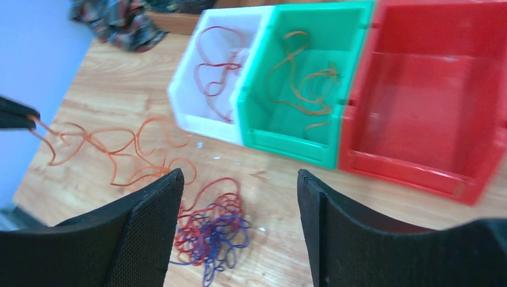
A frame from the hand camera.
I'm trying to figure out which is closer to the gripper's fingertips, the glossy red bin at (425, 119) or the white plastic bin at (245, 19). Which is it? glossy red bin
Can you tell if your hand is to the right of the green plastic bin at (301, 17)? No.
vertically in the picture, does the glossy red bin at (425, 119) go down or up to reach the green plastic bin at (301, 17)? up
